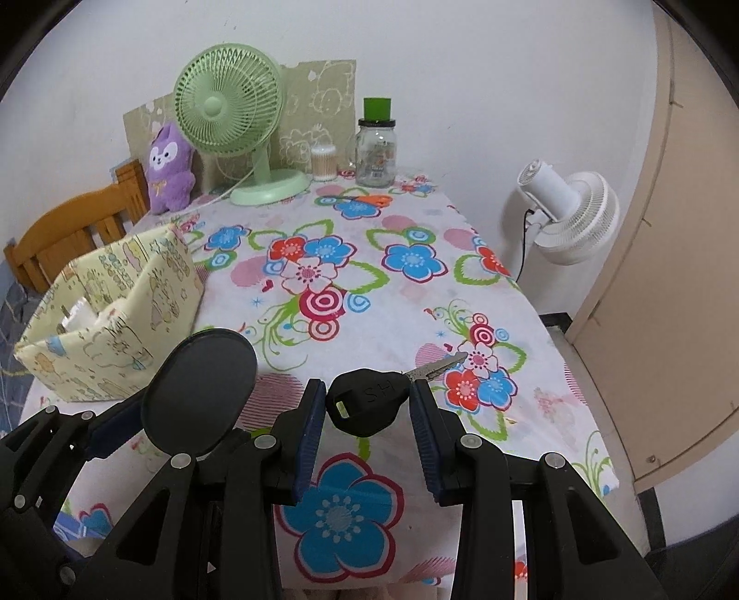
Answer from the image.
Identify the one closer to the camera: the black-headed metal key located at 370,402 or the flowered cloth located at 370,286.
The black-headed metal key, it seems.
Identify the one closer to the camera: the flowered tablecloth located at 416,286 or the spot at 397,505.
The spot at 397,505, it seems.
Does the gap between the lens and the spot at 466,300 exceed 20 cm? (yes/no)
yes
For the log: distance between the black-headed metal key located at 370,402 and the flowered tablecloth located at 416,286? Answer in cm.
~21.6 cm
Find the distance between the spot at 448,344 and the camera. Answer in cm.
Somewhere near 25.8 cm.
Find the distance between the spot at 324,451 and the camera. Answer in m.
That's 0.188 m.
